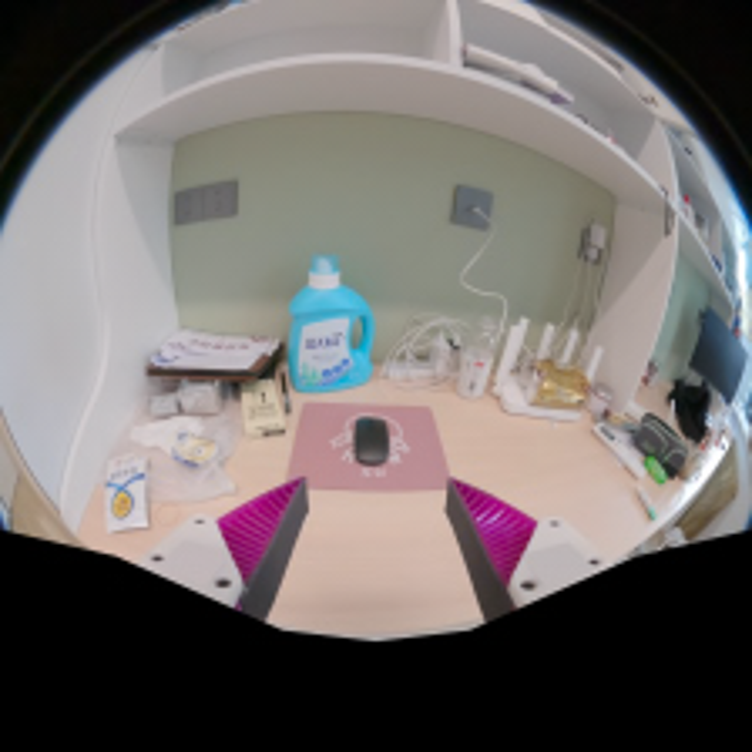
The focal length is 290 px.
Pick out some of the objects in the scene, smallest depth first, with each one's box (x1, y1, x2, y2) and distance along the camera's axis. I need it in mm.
1. clear plastic bag: [111, 396, 242, 504]; 363 mm
2. pink mouse pad: [289, 403, 450, 490]; 470 mm
3. black computer mouse: [352, 416, 389, 467]; 489 mm
4. beige small box: [242, 379, 285, 436]; 525 mm
5. gold pouch: [530, 359, 591, 410]; 566 mm
6. blue detergent bottle: [289, 255, 376, 393]; 571 mm
7. white paper stack: [151, 329, 279, 373]; 577 mm
8. white wireless router: [494, 319, 604, 423]; 624 mm

